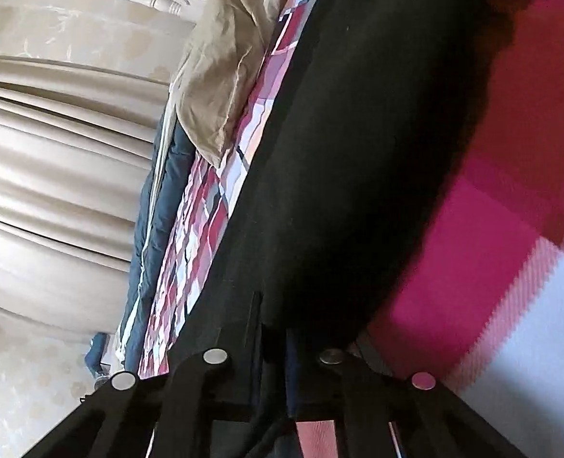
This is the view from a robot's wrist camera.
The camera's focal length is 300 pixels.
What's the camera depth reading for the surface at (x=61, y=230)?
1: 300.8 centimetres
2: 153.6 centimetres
2: 153.6 centimetres
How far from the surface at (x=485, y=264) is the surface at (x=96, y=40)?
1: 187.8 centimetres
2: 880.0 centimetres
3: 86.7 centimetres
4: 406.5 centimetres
1: 187.8 centimetres
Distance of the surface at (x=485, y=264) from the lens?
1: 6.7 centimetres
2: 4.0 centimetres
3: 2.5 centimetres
1: 6.7 centimetres
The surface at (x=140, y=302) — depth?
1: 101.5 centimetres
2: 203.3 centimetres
1: 101.5 centimetres
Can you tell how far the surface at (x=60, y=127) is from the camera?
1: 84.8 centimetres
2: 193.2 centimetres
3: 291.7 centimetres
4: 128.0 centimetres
4: 128.0 centimetres
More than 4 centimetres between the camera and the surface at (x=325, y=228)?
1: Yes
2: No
1: Yes
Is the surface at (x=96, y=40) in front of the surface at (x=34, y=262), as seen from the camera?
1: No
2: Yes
2: Yes
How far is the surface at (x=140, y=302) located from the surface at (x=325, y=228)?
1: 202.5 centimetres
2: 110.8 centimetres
2: 110.8 centimetres
